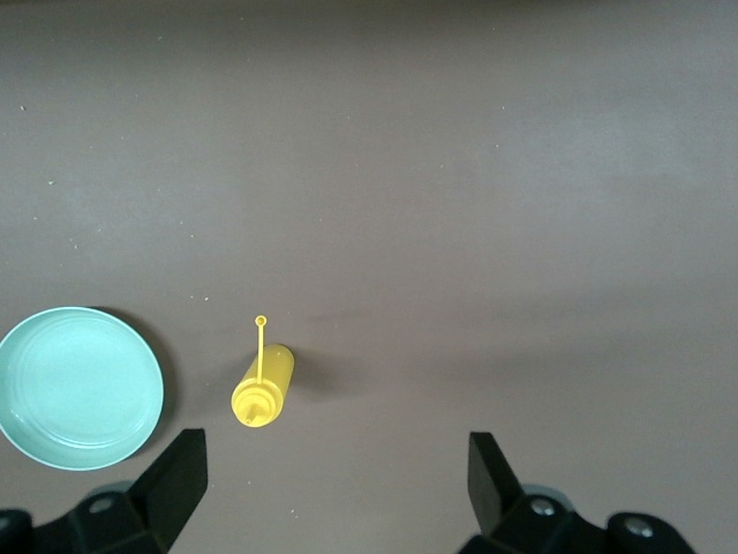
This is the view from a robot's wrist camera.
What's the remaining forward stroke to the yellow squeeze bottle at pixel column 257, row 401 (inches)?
Approx. 9.2 in.
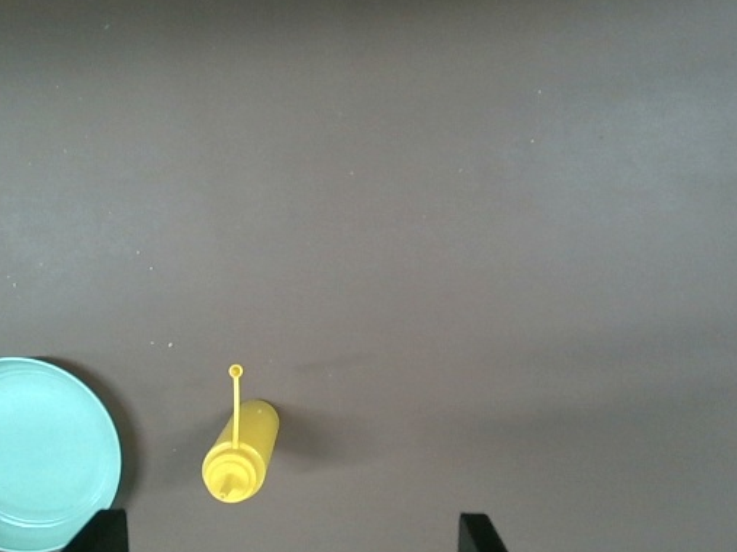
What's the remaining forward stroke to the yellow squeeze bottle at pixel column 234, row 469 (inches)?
Approx. 9.5 in.
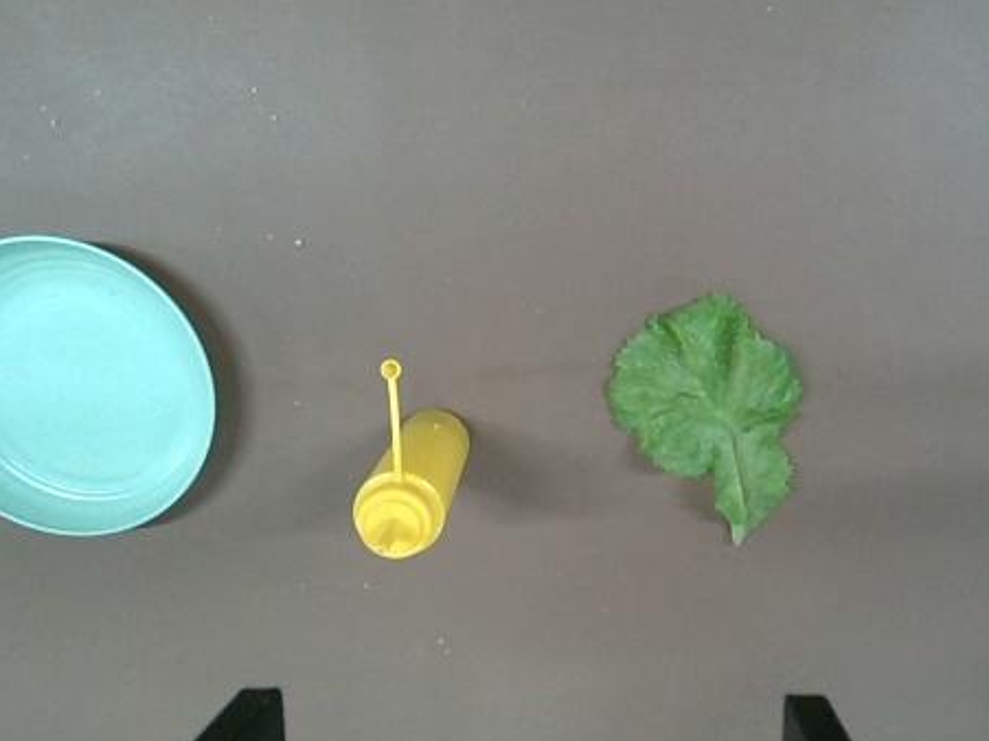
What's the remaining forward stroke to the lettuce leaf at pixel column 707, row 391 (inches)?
Approx. 15.7 in.
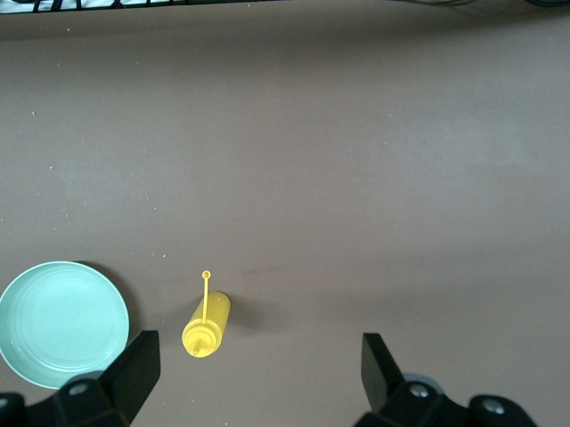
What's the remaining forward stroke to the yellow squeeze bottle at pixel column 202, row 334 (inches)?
Approx. 9.2 in.
